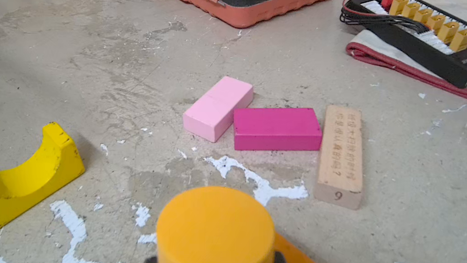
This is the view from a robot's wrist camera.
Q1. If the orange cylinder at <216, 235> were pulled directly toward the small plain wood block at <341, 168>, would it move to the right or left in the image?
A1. right

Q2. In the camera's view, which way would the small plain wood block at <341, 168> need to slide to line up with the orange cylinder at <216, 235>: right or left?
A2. left

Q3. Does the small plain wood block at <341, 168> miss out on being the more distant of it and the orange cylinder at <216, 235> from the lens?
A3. no

